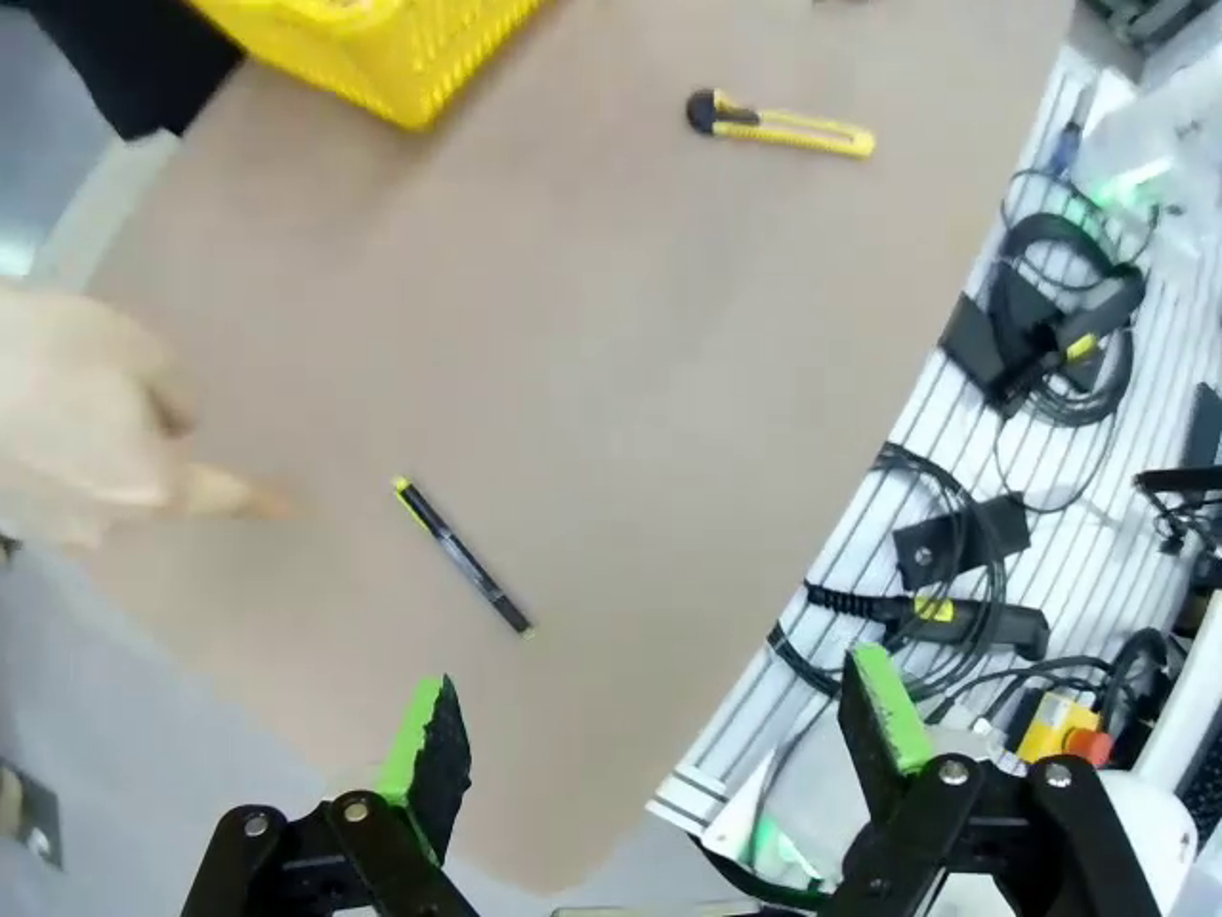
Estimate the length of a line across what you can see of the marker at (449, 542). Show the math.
Real span: about 13.2 cm
Endpoints: (396, 479), (526, 635)
Span in pixels = sqrt((526 - 396)^2 + (635 - 479)^2) = 203 px
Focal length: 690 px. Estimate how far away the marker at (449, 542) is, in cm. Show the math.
Distance = focal length * real span / span in pixels = 690 * 13.2 / 203 = 44.9 cm
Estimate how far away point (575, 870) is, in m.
0.44
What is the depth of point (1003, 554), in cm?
59.3
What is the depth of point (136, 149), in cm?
134.0
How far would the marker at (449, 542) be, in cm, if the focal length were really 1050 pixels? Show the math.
Distance = focal length * real span / span in pixels = 1050 * 13.2 / 203 = 68.3 cm
